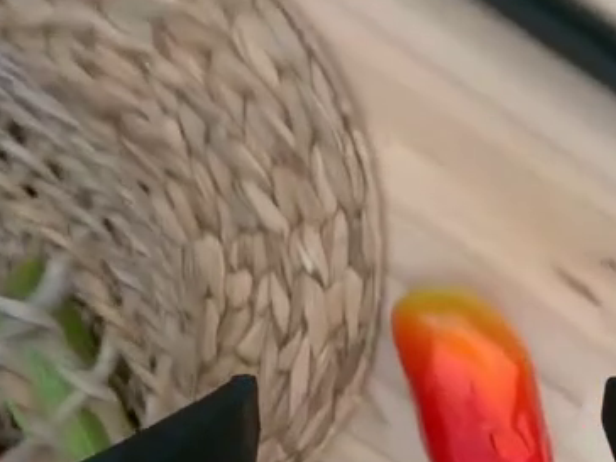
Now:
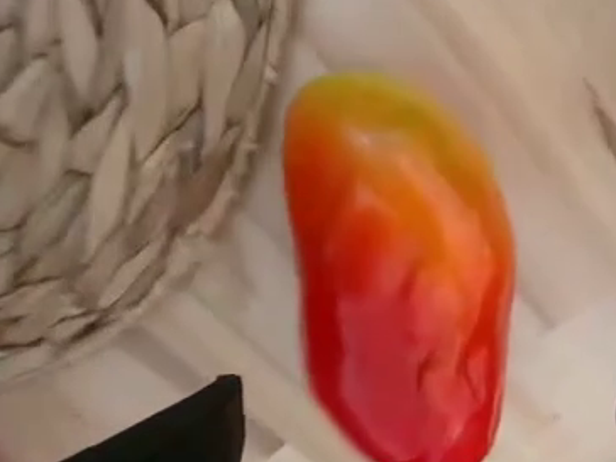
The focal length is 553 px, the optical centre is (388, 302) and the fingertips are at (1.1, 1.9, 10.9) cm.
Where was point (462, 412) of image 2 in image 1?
[522, 457]
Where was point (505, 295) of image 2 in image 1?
[529, 383]
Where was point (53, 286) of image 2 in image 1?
[270, 442]
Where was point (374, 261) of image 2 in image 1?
[454, 380]
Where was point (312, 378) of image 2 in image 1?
out of view
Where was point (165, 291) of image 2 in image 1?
[335, 432]
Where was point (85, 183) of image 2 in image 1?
[286, 376]
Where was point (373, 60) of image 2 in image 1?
[428, 278]
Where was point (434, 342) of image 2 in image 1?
[494, 418]
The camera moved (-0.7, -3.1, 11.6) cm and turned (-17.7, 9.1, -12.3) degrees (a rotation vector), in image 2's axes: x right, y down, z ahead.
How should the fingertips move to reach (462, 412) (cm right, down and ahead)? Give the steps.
Match in image 1: (522, 457)
Lens distortion: small
Without the rotation = (522, 457) rotated by (17.7, -9.1, 12.3) degrees = (412, 296)
Disparity in y = 296 − 412 = -116 px
Pixels from centre = 296 − 302 = -6 px
Depth = (focal length × move down − pixels from centre × move ahead) / disparity = (553 × (-3.1) − (-6) × 11.6) / (-116) = (-1714.3 − (-69.6)) / (-116) = -1644.7 / (-116) = 14.2 cm
Right of the camera = (x − centre x) × depth / focal length = (462 − 388) × 14.2 / 553 = 1.9 cm
Down from the camera = (y − centre y) × depth / focal length = (412 − 302) × 14.2 / 553 = 2.8 cm
Offset = (right, down, depth) − fingertips = (1.9, 2.8, 14.2) − (1.1, 1.9, 10.9) = (0.8, 0.9, 3.3) cm
If I closed now, would that point be between the fingertips? no
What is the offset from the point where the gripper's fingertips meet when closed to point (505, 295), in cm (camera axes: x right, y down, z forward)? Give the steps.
Match in image 1: (529, 383)
Lens distortion: small
Without the rotation = (529, 383) rotated by (17.7, -9.1, 12.3) degrees = (436, 230)
Disparity in x = 436 − 505 = -69 px
Pixels from centre = 436 − 388 = 48 px
Depth = (focal length × move right − pixels from centre × move ahead) / disparity = (553 × (-0.7) − 48 × 11.6) / (-69) = (-387.1 − 556.8) / (-69) = -943.9 / (-69) = 13.7 cm
Right of the camera = (x − centre x) × depth / focal length = (505 − 388) × 13.7 / 553 = 2.9 cm
Down from the camera = (y − centre y) × depth / focal length = (295 − 302) × 13.7 / 553 = -0.2 cm
Offset = (right, down, depth) − fingertips = (2.9, -0.2, 13.7) − (1.1, 1.9, 10.9) = (1.8, -2.1, 2.8) cm
If I closed now, would that point be between the fingertips? no
